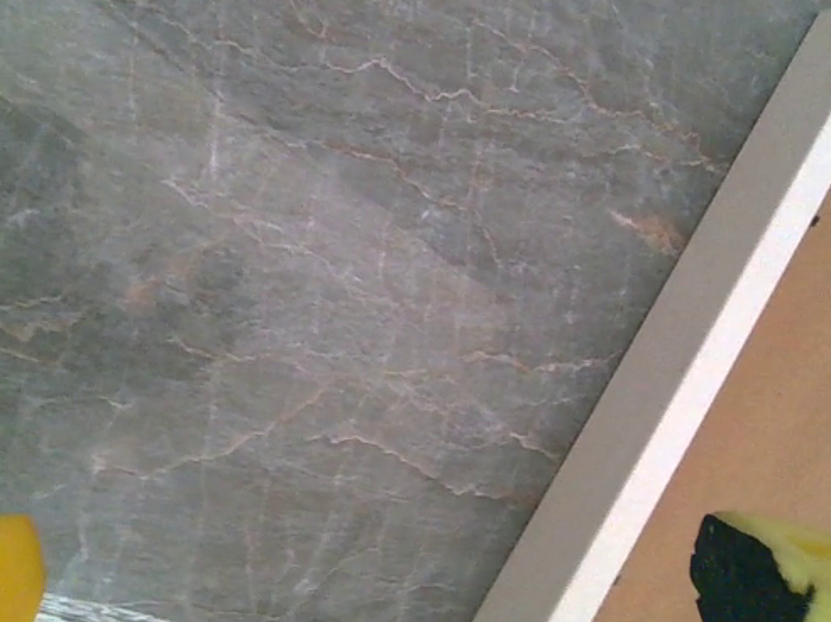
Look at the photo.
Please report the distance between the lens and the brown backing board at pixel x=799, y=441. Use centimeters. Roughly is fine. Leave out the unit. 26
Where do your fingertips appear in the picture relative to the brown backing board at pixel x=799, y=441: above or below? below
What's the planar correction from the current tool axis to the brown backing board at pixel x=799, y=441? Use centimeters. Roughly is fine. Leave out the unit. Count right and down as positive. (17, 9)
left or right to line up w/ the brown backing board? right
